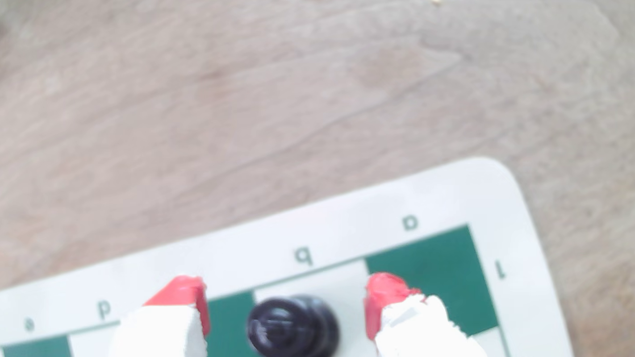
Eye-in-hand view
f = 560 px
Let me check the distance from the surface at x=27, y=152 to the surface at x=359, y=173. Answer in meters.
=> 0.139 m
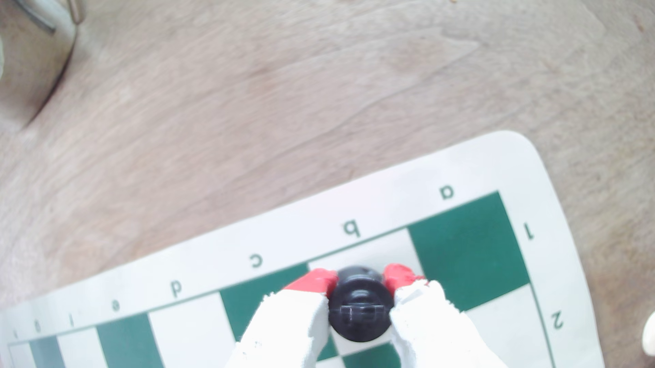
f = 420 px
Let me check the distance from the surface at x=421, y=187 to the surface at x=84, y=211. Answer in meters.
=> 0.159 m
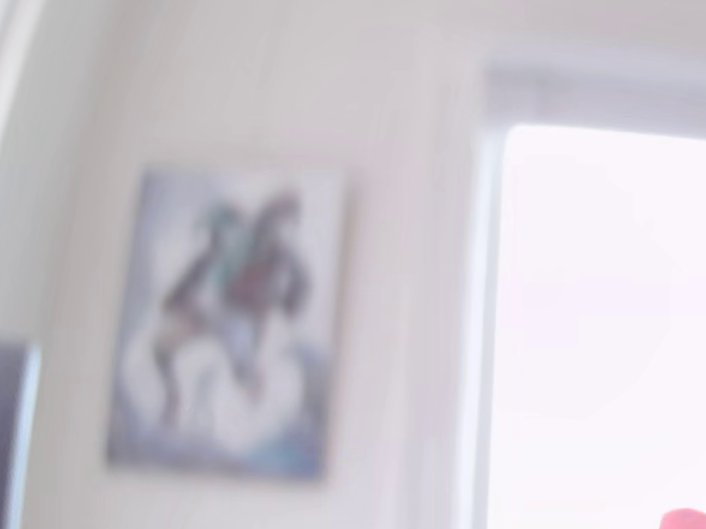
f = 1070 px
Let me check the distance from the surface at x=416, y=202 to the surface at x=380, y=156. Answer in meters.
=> 0.064 m
